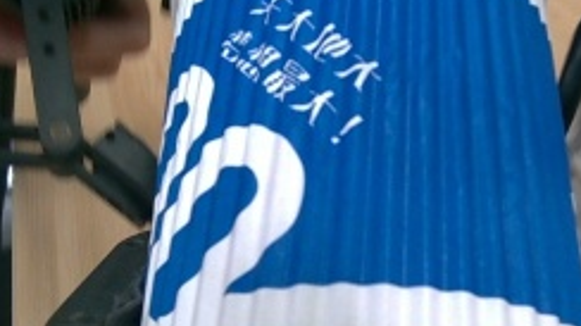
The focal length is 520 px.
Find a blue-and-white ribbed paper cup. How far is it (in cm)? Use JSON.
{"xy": [360, 220], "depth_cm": 5.9}
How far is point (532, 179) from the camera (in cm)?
6.5
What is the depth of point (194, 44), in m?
0.076
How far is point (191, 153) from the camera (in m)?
0.069
